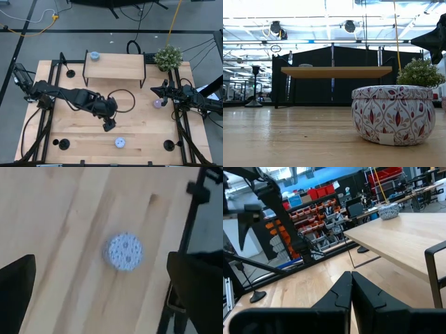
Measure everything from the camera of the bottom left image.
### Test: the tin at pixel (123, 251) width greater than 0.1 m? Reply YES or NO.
NO.

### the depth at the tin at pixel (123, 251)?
32.9 cm.

